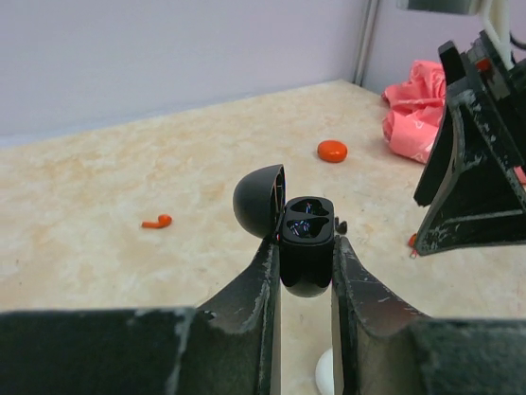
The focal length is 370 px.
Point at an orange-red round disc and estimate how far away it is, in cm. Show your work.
Location: (331, 150)
Endpoints: (318, 151), (347, 151)
Size in the image = 347 − 318 = 29 px
Actual size ≈ 4.7 cm
Depth = focal length × actual size ÷ size in the image = 370 × 4.7 ÷ 29 = 60.0 cm
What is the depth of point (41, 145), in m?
0.531
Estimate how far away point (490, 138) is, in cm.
17.9
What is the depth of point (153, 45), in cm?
59.9
